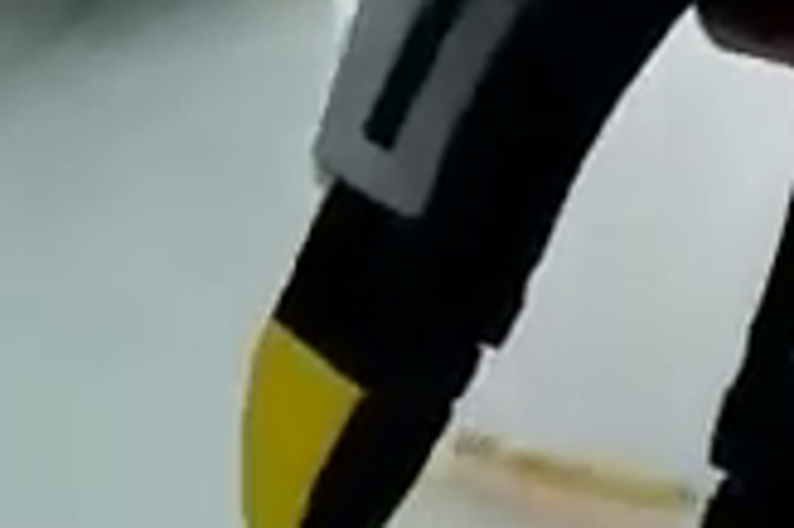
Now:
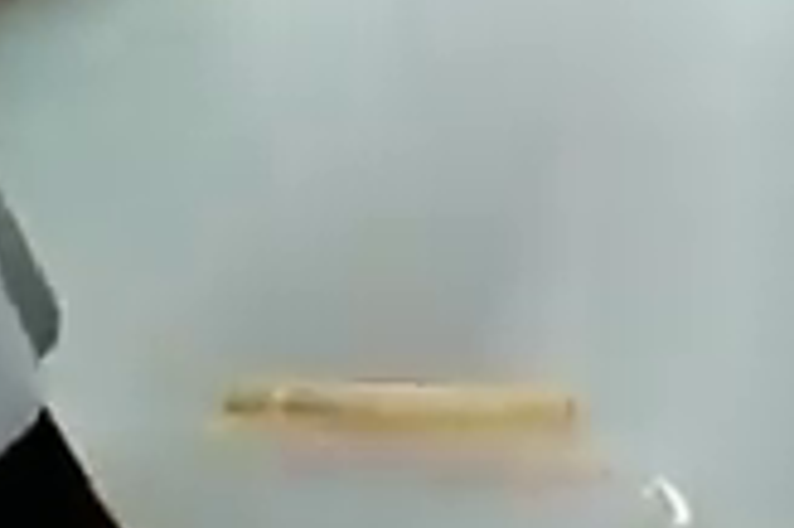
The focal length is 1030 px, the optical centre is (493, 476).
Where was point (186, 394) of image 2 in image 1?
hidden
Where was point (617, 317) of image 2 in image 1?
hidden
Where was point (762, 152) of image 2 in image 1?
out of view
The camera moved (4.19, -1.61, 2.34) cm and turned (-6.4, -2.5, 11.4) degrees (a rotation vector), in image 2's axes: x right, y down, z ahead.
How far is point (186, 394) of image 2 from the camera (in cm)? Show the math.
Same point in image 1: hidden, so can't triangulate
Depth by eye ≈ 29.2 cm
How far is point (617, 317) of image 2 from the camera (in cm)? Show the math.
Same point in image 1: hidden, so can't triangulate
Depth by eye ≈ 27.7 cm
